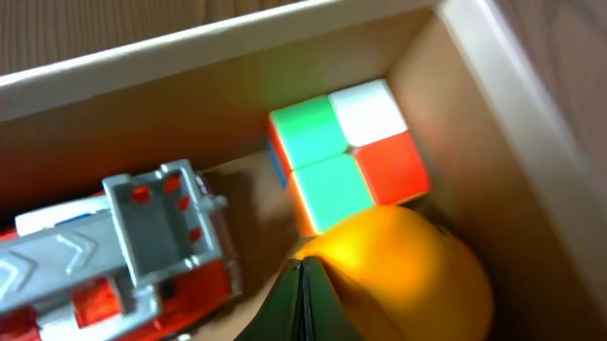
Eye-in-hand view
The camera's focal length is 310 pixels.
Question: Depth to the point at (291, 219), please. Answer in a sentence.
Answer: The range from the camera to the point at (291, 219) is 154 millimeters.

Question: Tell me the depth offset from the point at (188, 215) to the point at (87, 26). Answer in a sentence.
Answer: Along the optical axis, the point at (87, 26) is offset behind the point at (188, 215) by 54 millimeters.

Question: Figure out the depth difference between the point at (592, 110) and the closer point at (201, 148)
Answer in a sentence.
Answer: The point at (592, 110) sits deeper in the scene than the point at (201, 148), by 63 millimeters.

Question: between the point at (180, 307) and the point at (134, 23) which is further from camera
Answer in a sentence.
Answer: Of the point at (180, 307) and the point at (134, 23), the more distant from the viewpoint is the point at (134, 23).

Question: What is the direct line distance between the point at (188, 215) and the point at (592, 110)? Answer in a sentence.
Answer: The vector from the point at (188, 215) to the point at (592, 110) has a length of 251 millimeters.

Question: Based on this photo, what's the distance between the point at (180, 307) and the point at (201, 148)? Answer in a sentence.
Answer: The real-world distance between the point at (180, 307) and the point at (201, 148) is approximately 64 millimeters.

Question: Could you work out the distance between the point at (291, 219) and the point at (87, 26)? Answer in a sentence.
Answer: In the real scene, the point at (291, 219) and the point at (87, 26) are separated by 153 millimeters, point to point.

